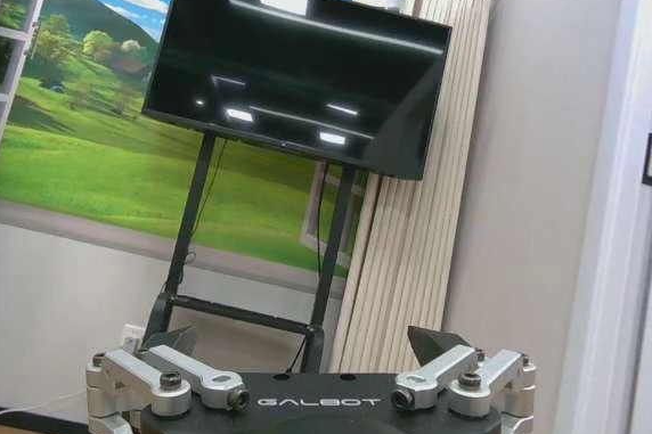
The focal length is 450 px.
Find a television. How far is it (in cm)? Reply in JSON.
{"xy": [285, 68], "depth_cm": 148.7}
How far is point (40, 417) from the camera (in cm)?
156.0
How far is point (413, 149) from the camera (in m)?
1.493
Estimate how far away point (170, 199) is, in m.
1.664
